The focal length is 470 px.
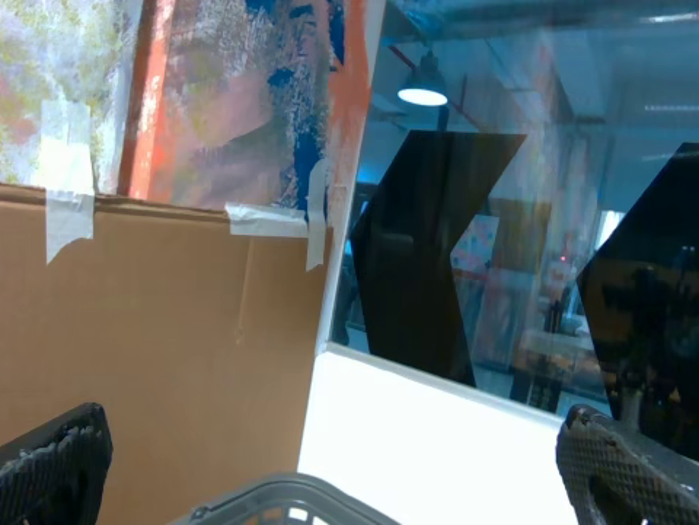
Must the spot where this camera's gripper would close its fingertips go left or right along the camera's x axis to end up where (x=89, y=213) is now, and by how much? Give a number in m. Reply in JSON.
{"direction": "left", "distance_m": 0.276}

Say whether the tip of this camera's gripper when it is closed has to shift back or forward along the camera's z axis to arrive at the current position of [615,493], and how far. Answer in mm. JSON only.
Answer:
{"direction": "back", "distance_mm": 17}

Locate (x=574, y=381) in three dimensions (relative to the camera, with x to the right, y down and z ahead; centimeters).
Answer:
(34.3, 18.1, 73.1)

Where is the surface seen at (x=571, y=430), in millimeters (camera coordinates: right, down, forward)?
(42, 32, 91)

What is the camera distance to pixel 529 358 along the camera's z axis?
2.502 feet

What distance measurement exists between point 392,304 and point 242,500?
44.2 centimetres

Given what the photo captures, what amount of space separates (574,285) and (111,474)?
700 millimetres

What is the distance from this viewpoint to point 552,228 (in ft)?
2.460

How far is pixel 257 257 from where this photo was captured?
730mm

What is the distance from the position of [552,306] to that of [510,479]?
10.96 inches

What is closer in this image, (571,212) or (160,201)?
(160,201)

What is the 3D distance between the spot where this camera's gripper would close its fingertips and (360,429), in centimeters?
83.1

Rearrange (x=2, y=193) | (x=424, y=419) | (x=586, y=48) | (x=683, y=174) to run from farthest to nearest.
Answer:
(x=424, y=419), (x=586, y=48), (x=683, y=174), (x=2, y=193)

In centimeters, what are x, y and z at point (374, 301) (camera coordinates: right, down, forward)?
(4.8, 7.4, 90.4)

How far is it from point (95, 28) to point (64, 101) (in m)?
0.085

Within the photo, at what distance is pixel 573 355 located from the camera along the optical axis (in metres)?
0.733

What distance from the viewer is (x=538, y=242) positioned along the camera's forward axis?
0.761 meters

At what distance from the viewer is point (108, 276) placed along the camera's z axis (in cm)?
52.8

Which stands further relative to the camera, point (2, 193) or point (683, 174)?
point (683, 174)

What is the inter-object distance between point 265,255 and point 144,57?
0.326m

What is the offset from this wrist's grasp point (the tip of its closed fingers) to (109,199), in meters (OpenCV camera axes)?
(-0.262, -0.104, 0.420)

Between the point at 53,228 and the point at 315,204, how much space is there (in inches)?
17.61

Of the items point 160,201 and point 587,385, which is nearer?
point 160,201

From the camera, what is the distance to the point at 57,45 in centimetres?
45.1

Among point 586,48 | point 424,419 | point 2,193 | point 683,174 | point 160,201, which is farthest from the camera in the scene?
point 424,419

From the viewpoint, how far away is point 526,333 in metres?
0.766

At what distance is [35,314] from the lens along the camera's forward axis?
46.8 centimetres
